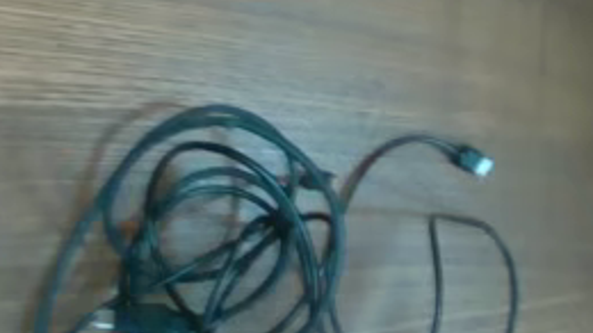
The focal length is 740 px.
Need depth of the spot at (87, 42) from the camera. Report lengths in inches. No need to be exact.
12 in.

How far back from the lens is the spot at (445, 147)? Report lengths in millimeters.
473 mm.

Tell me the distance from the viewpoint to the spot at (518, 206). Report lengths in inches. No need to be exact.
21 in.

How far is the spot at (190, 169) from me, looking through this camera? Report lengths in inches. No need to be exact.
14 in.

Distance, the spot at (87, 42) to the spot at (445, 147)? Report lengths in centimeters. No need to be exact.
25 cm.

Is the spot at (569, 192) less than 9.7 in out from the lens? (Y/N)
N.

